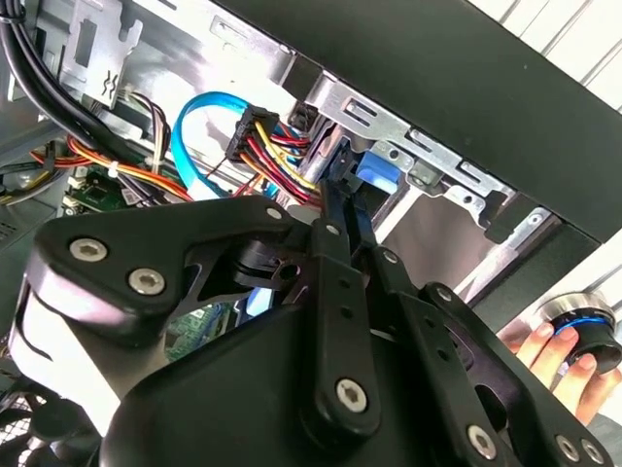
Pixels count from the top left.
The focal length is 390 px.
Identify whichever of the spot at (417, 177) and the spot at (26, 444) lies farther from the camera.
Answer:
the spot at (26, 444)
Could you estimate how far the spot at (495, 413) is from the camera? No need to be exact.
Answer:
4 inches
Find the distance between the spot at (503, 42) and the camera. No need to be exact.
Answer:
4 inches
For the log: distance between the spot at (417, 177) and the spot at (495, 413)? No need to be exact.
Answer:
3 inches
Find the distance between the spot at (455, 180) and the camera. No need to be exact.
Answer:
6 inches
